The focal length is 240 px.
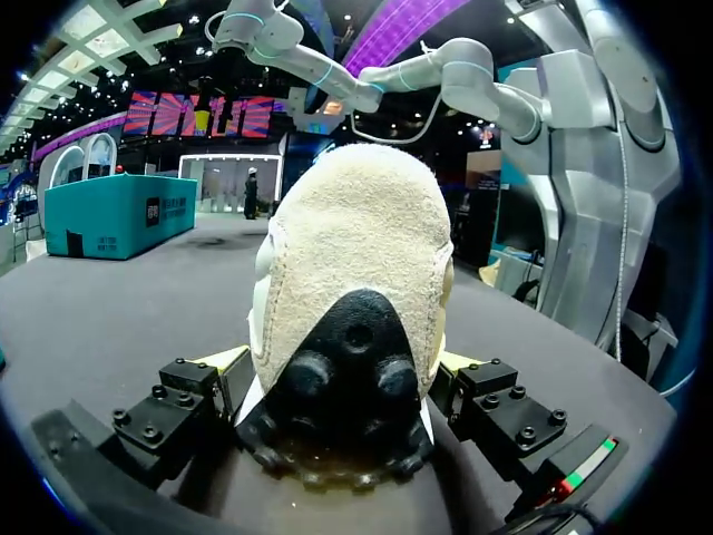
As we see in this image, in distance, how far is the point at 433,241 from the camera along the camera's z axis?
0.059m

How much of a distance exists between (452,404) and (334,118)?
647.2cm

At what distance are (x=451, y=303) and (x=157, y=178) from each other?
0.551 m

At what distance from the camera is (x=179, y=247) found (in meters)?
0.370

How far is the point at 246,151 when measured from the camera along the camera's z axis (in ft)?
15.492

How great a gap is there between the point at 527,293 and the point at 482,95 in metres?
0.682

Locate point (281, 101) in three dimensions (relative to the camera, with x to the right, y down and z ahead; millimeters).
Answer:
(-1687, -4108, 4660)

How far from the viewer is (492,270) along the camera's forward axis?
5.777ft

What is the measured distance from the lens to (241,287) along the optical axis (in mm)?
252

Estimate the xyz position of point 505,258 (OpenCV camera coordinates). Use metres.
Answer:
(0.807, -0.046, 1.027)

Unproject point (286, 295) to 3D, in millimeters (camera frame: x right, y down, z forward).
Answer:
(-15, 7, 57)

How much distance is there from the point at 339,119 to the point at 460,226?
158.61 inches

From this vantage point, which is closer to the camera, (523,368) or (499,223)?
(523,368)

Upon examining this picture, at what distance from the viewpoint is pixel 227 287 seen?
0.244 metres

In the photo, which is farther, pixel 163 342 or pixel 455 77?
pixel 455 77

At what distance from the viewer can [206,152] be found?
4.233 m

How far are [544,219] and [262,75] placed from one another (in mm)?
5475

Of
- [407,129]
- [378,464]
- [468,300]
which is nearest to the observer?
[378,464]

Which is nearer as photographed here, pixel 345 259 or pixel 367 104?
pixel 345 259

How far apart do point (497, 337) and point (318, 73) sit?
0.736 metres

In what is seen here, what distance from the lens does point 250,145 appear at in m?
4.710

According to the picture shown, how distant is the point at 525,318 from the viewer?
0.802 feet

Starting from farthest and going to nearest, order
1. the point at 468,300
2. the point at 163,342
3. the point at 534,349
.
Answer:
the point at 468,300 → the point at 534,349 → the point at 163,342
